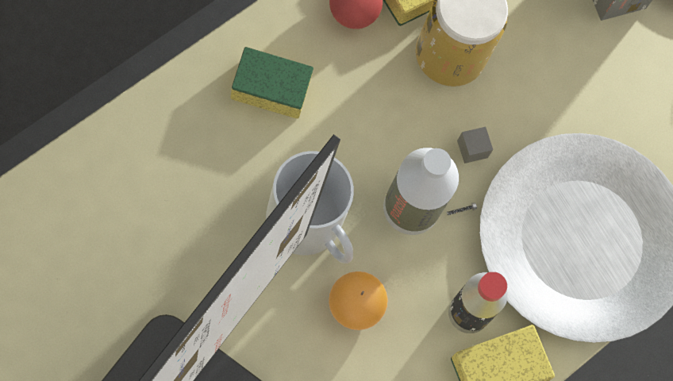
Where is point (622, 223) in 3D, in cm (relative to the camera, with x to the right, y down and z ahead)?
(34.1, 3.9, 175.3)

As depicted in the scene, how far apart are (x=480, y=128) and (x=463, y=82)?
68 mm

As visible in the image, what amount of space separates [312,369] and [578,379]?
1002mm

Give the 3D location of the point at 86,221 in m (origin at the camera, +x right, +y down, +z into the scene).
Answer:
(-0.285, 0.035, 1.680)

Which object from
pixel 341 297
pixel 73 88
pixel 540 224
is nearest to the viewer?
pixel 341 297

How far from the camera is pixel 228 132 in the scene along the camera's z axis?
173.4cm

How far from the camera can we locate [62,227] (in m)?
1.68

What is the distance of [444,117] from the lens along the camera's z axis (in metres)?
1.77

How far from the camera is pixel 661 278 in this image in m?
1.73

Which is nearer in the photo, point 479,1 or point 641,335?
point 479,1

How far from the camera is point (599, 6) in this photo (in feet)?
6.00

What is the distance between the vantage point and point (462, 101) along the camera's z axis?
178.1cm

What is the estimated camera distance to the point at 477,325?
165.5 centimetres

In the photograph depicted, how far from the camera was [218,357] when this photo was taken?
5.381ft

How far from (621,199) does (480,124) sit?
0.19 m

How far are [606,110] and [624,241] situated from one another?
0.551 feet
